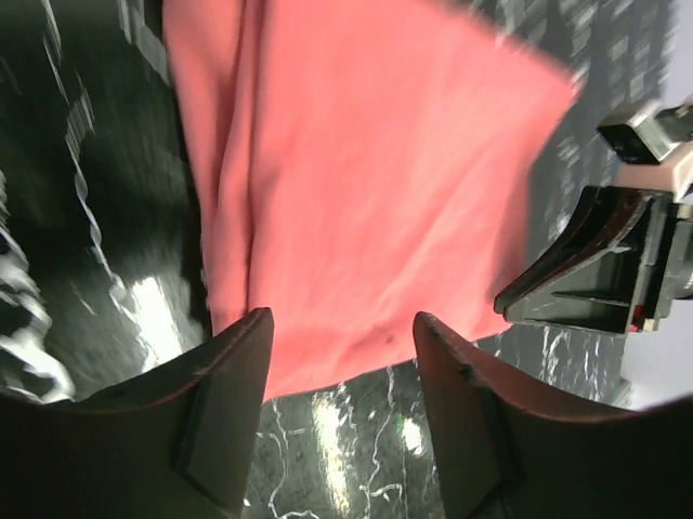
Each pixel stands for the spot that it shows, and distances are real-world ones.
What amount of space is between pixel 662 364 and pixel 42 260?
887mm

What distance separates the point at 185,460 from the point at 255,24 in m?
0.164

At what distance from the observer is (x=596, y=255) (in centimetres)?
27.7

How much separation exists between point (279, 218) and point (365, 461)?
0.706ft

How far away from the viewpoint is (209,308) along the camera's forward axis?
0.193 metres

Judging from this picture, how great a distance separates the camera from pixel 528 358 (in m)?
0.462

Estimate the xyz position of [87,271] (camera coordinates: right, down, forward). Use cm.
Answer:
(-10.8, 0.4, 17.3)

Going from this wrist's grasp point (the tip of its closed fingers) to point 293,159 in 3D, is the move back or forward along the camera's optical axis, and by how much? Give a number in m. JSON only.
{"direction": "forward", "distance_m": 0.040}

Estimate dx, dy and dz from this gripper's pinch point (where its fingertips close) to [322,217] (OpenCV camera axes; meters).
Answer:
(-0.011, -0.042, 0.058)

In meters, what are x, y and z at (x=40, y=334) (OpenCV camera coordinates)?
(-0.123, 0.029, 0.167)

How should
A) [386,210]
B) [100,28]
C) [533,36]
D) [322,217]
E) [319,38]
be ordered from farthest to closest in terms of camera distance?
[533,36] → [386,210] → [322,217] → [319,38] → [100,28]

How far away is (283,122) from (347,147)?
0.037 meters

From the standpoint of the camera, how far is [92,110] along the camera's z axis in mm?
162

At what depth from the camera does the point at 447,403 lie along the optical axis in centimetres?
10.4

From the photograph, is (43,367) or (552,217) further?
(552,217)

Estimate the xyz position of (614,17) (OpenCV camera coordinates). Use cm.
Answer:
(26.9, -24.8, 42.1)

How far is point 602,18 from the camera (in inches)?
15.97

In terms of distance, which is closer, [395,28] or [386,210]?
[395,28]

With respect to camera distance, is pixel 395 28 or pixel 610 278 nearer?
pixel 395 28

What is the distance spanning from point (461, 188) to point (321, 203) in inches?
4.58

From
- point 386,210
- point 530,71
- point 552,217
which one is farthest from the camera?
point 552,217

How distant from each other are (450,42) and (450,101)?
31 mm

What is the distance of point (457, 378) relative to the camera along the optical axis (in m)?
0.094

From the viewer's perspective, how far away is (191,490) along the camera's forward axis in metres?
0.075

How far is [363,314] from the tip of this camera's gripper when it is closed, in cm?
9.3

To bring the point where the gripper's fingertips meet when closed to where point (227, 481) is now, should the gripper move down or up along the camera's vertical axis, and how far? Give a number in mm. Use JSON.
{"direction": "down", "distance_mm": 31}

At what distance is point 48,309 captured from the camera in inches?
6.56
